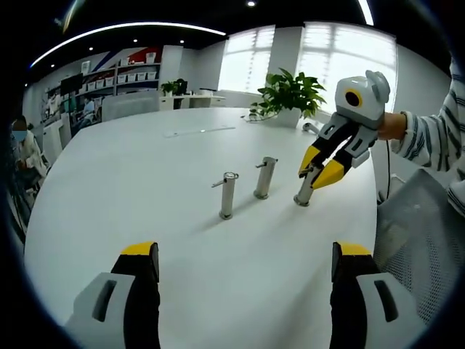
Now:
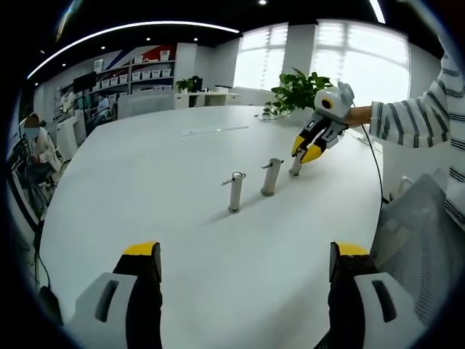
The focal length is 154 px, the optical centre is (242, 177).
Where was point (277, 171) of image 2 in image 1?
[271, 171]
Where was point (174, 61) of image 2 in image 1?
[159, 64]
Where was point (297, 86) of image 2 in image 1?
[284, 86]
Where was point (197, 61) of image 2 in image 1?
[183, 64]
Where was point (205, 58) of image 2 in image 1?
[190, 61]
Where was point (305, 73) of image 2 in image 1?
[292, 73]
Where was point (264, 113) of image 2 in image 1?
[251, 113]
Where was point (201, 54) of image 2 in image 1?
[186, 57]
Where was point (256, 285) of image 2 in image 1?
[259, 298]
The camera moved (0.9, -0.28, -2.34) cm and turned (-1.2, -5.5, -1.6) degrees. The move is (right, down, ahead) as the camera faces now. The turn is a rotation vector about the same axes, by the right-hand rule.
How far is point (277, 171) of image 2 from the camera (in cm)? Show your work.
Match in image 1: (271, 171)
Lens distortion: small
With the camera's turn undone = (271, 171) rotated by (1.2, 5.5, 1.6) degrees = (287, 169)
Shift in x = 287 - 277 = 10 px
Pixels from centre = 287 - 242 = 45 px
Depth = (focal length * move right - pixels from centre * move ahead) / shift = (154 * 0.9 - 45 * (-2.34)) / 10 = (138.6 - (-105.3)) / 10 = 243.9 / 10 = 24.4 cm
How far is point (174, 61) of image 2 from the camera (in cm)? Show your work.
Match in image 1: (159, 64)
Lens distortion: too large to triangulate
Depth: about 341.2 cm
